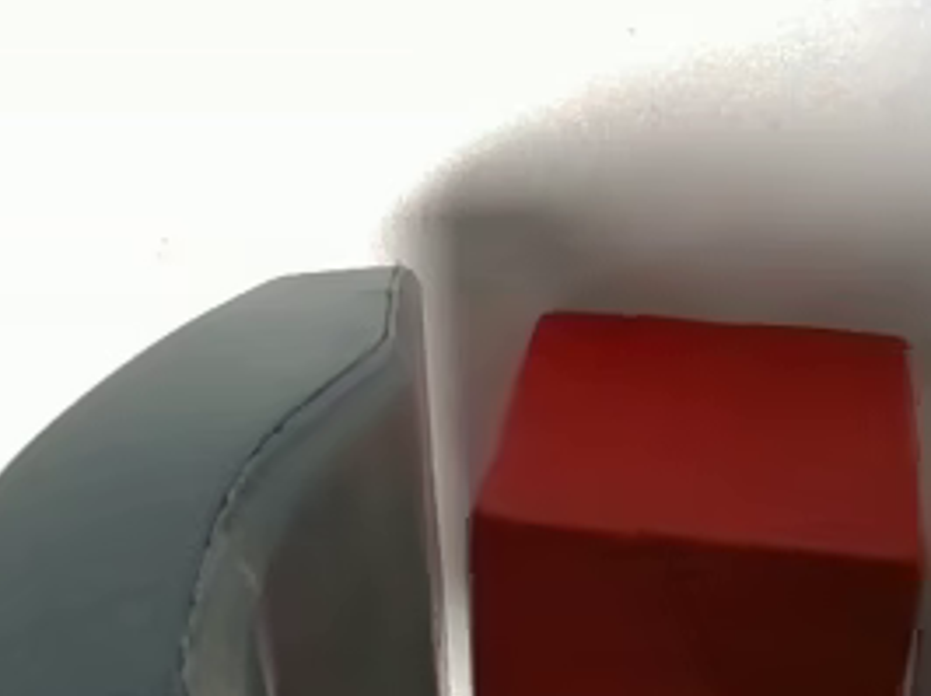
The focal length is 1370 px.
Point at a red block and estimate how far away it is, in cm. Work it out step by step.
Pixel: (694, 620)
Endpoints: (470, 563), (922, 563)
Size in the image = 922 − 470 = 452 px
Physical size ≈ 3.9 cm
Depth = focal length × physical size ÷ size in the image = 1370 × 3.9 ÷ 452 = 11.8 cm
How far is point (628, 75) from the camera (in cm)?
14.1
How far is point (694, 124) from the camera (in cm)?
14.2
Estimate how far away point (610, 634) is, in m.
0.123
